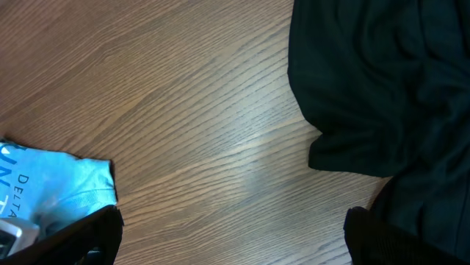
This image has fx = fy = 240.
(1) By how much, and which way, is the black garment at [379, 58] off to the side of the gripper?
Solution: Right 0.167 meters
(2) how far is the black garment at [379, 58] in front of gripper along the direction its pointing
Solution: 0.211 meters
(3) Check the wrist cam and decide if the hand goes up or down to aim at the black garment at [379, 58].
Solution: Up
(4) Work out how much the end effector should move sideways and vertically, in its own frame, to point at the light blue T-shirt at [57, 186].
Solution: Left 0.289 meters, down 0.171 meters
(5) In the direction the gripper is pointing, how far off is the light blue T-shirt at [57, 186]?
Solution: 0.241 meters
